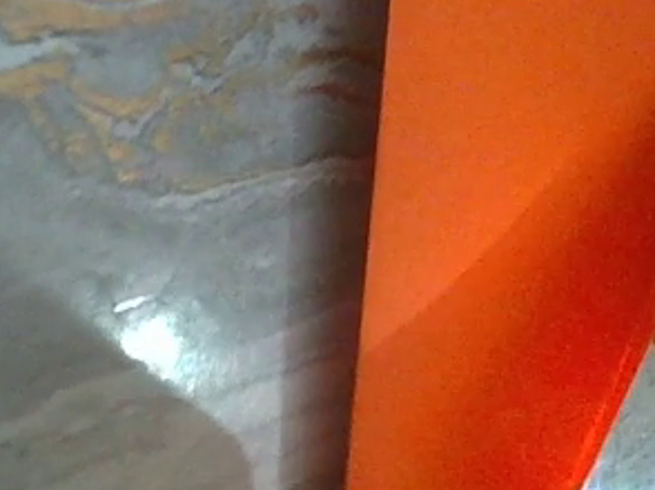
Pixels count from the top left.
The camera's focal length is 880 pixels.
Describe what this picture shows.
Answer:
A flat, bright orange object with a straight left edge is seen close up against a shiny grey marbled surface with tan veins, with a glare of light and some shadows.
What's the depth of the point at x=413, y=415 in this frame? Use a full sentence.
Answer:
Looking through the camera, the point at x=413, y=415 is about 4.1 in away.
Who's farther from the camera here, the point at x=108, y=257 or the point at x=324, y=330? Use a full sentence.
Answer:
From the camera's viewpoint, the farther of the point at x=108, y=257 and the point at x=324, y=330 is the point at x=324, y=330.
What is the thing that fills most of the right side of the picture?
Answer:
It's a smooth, flat orange object, possibly a sheet or a panel, partly in shadow.
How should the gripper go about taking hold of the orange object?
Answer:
Approach one of its straight edges and close gently, since it isn't clear how stiff it is.
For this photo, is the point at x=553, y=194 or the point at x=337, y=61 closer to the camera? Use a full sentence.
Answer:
In this photo, of the point at x=553, y=194 and the point at x=337, y=61, the one closer to the camera is the point at x=337, y=61.
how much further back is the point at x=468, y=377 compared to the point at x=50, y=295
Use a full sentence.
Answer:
The difference in camera distance, the point at x=468, y=377 minus the point at x=50, y=295, is 1.6 in.
